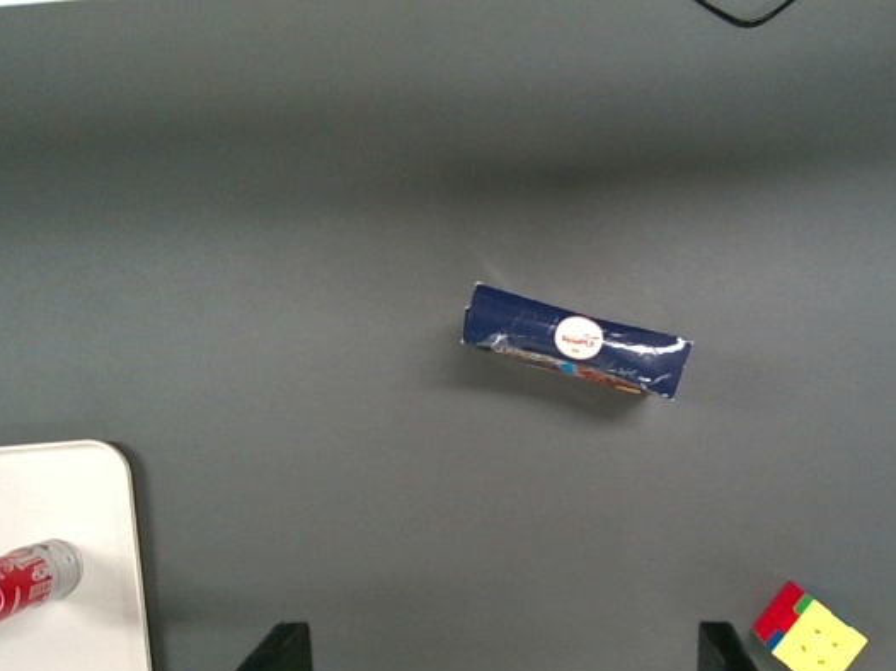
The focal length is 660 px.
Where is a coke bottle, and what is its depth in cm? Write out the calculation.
Location: (24, 584)
Endpoints: (17, 549), (38, 605)
Apparent size = sqrt((38 - 17)^2 + (605 - 549)^2) = 60 px
Real size: about 4.9 cm
Depth = focal length * real size / apparent size = 660 * 4.9 / 60 = 53.9 cm
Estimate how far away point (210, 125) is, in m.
0.57
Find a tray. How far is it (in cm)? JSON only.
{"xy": [89, 665], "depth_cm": 58.6}
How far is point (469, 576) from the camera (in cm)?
58.2
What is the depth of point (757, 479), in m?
0.58
